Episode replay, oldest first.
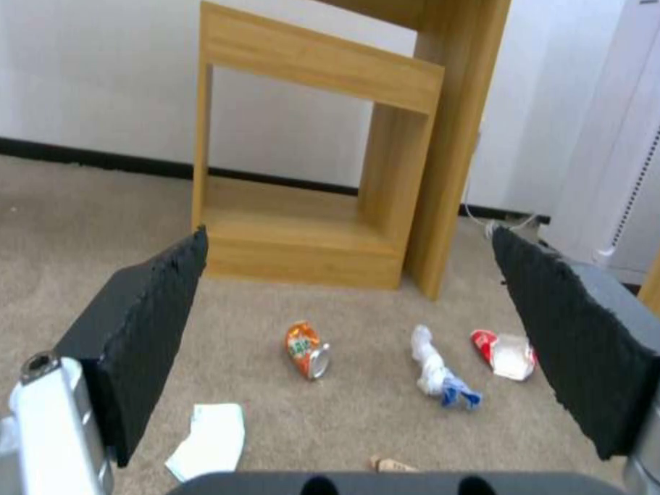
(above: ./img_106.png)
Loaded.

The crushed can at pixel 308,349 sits 725 mm from the camera.
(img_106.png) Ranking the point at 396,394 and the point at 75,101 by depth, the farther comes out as the point at 75,101.
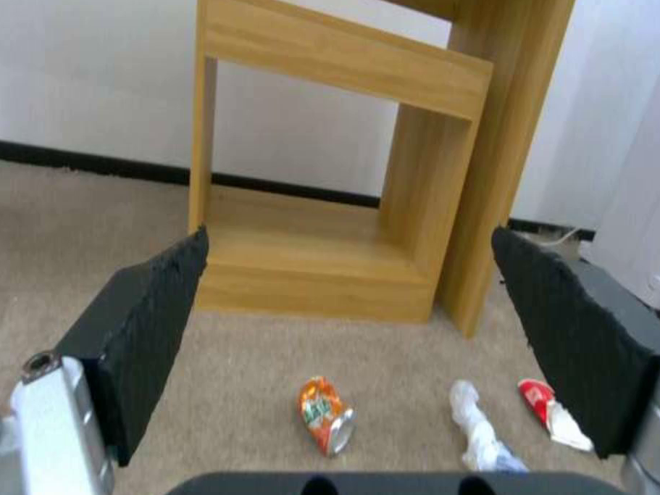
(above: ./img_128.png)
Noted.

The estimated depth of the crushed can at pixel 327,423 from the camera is 557 mm.
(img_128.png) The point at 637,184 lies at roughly 1234 mm from the camera.
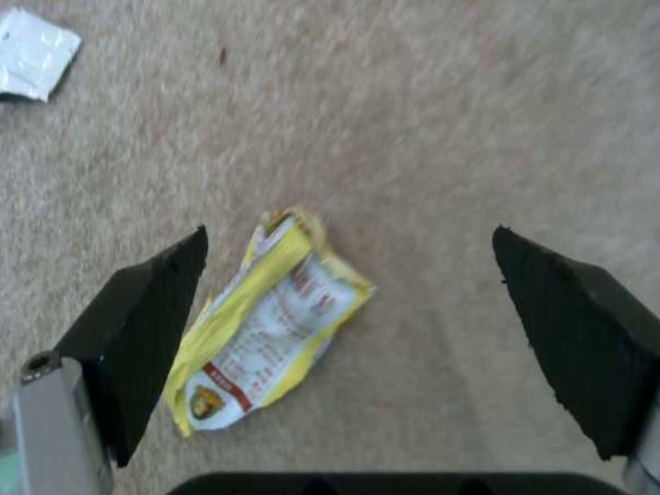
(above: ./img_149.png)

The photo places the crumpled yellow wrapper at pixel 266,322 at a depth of 173 mm.
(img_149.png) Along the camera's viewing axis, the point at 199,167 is 208 mm out.
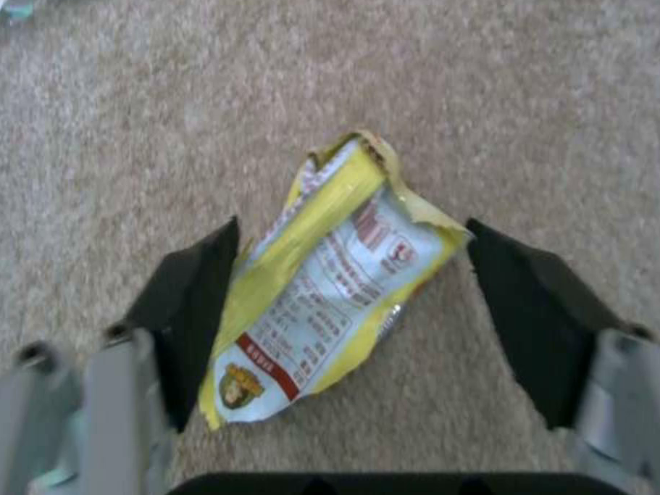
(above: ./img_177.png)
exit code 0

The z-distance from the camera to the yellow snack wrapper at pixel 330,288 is 119 mm.
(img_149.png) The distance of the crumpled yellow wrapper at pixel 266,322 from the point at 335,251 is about 43 mm.
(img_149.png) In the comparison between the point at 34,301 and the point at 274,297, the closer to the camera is the point at 274,297.
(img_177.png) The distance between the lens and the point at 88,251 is 163 mm.
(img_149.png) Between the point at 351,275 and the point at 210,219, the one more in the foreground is the point at 351,275.
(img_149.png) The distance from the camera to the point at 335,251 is 177 mm.
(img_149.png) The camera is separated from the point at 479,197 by 168 mm.
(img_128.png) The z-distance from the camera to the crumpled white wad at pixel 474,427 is 592 mm.
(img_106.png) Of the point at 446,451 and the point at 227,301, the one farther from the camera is the point at 227,301.
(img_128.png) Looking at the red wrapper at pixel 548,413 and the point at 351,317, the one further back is the point at 351,317.
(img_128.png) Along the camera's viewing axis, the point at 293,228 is 925 mm out.
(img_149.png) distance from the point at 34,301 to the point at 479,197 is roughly 260 mm
